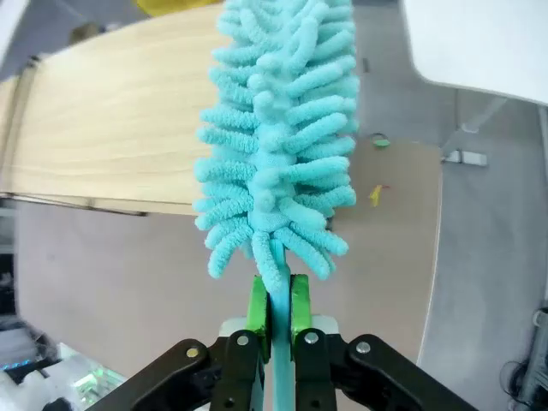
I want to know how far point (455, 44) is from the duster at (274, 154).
roughly 65.5 cm
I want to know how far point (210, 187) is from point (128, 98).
roughly 20.9 cm
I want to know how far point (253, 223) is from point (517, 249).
roughly 161.3 cm
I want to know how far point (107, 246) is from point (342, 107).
roughly 71.6 cm
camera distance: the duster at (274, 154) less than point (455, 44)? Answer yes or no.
yes
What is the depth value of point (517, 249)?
Depth: 117.5 cm.
